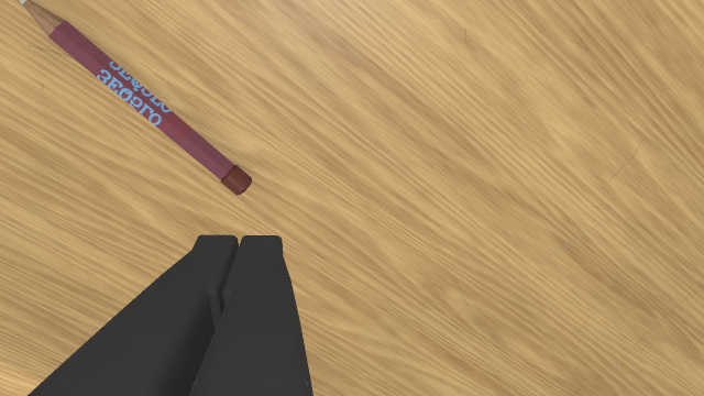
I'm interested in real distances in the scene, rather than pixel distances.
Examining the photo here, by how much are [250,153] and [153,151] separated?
0.04 metres

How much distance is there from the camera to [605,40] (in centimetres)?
16.1

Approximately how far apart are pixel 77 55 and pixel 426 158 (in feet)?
0.41

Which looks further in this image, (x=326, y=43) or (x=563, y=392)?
(x=563, y=392)

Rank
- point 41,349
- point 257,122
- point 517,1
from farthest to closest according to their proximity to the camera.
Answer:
point 41,349, point 257,122, point 517,1

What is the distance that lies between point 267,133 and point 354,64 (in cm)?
4.2

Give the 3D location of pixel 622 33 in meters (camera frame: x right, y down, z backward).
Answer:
(0.091, -0.056, -0.160)

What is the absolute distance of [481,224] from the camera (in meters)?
0.20

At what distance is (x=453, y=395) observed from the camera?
0.25 m

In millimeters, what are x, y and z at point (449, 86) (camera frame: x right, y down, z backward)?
(35, -40, -169)

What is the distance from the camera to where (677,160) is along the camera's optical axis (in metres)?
0.18

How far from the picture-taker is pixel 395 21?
0.520 ft

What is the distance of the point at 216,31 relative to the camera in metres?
0.16

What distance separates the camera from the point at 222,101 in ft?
0.57

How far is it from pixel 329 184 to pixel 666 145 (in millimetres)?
130

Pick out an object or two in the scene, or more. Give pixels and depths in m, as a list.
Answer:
- pencil [139,97]: 0.163 m

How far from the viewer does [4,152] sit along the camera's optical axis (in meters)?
0.18

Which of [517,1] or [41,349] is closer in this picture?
[517,1]
